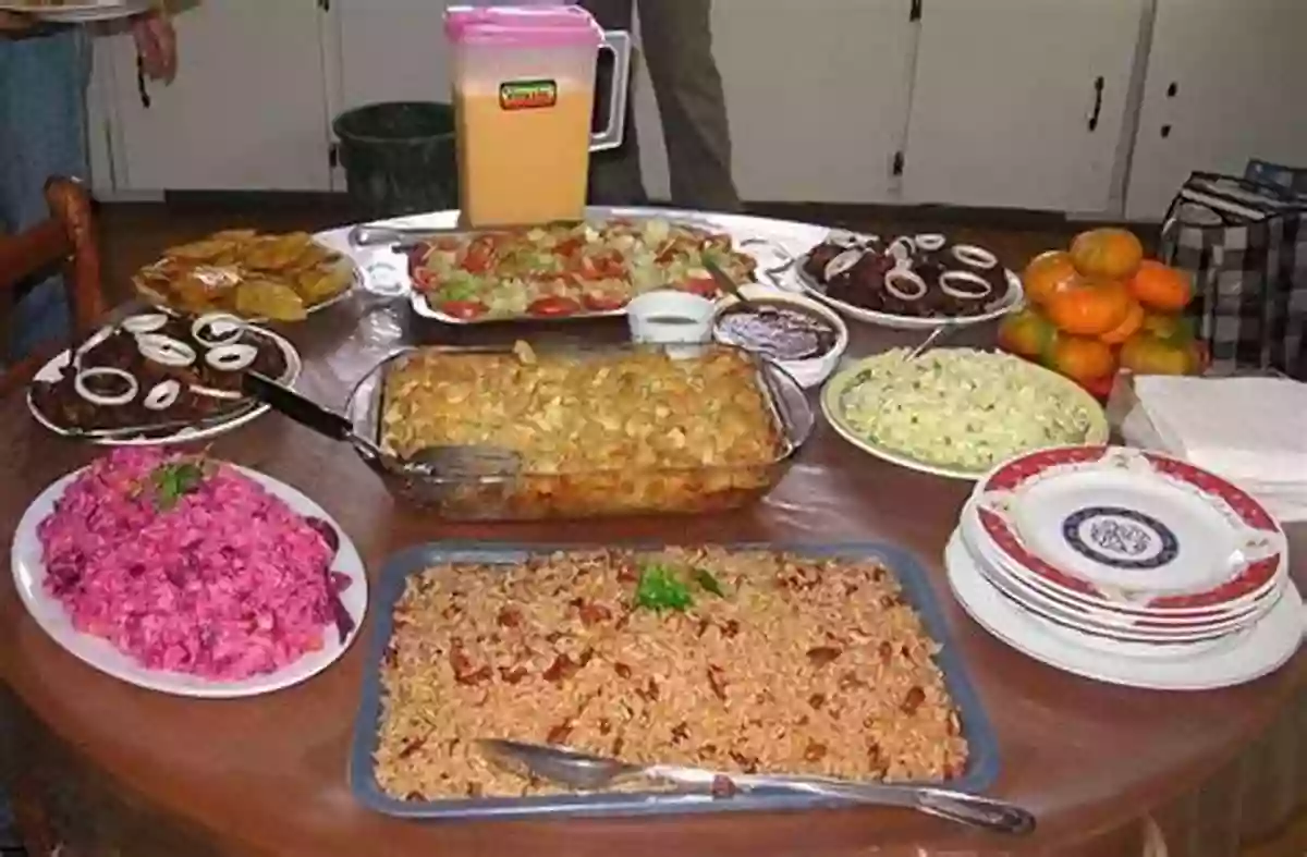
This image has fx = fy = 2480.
The vegetable salad platter at (x=566, y=269) further away than the glass casserole dish at (x=584, y=429)? yes
Compute the depth of the surface at (x=630, y=705) in camera coordinates. Give it in metres. Digits only. 1.63
How far away from the viewer does the serving spoon in rice at (x=724, y=785) sit (metres)? Digits only. 1.56
How much distance separates the camera from the blue serving tray at (x=642, y=804) (metres)? Digits only. 1.56
What's the depth of the surface at (x=100, y=356) in this frame (metres)? Digits only. 2.04
i need the depth for the rice dish at (x=661, y=668)
Give it in metres. Digits only. 1.66
What depth does the camera see the white round plate at (x=169, y=680) at (metres)? Digits only. 1.66
